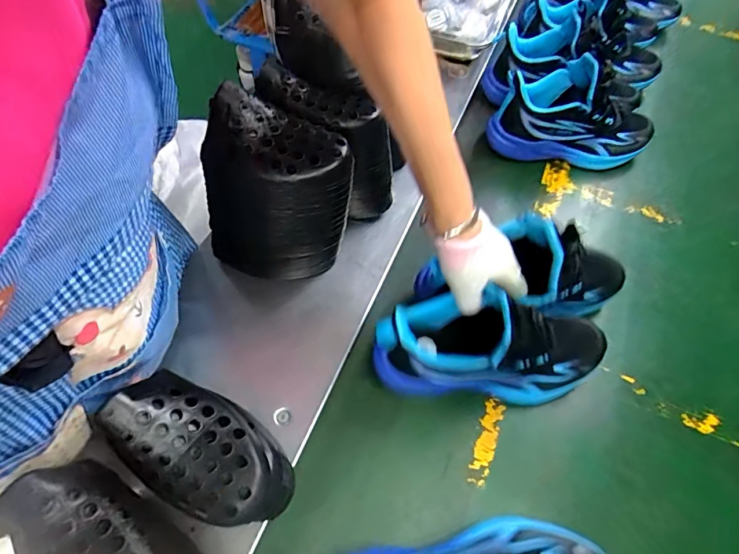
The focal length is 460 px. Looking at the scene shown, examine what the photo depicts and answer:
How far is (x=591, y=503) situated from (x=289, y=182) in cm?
45.6

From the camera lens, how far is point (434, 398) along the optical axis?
0.525 meters

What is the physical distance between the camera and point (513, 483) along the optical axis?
0.502 metres

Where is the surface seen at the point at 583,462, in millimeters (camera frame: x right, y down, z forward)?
(231, 201, 496)

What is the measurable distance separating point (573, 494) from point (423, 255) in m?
0.317

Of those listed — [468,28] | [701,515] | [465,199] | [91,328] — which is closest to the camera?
[91,328]

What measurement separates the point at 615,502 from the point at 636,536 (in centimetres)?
3.4

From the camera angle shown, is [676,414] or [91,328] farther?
[676,414]

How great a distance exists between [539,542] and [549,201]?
1.518 ft

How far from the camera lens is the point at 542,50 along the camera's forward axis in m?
0.728

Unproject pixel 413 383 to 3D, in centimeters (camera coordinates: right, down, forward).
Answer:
(4.6, 11.1, 48.0)

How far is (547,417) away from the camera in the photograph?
1.696 ft

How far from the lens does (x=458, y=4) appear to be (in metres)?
0.804

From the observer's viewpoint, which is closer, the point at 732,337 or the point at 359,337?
the point at 359,337

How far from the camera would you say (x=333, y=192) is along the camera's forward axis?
0.469 metres

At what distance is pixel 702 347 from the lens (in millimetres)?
717

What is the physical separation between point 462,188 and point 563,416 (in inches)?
11.64

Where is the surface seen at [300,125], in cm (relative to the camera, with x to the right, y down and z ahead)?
(-7.0, -15.3, 46.5)

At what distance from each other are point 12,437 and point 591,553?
0.462 metres

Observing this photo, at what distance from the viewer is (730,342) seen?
0.688m

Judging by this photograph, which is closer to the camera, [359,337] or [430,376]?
[430,376]

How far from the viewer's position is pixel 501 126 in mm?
699

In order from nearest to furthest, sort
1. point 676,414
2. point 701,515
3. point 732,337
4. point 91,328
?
point 91,328 → point 701,515 → point 676,414 → point 732,337
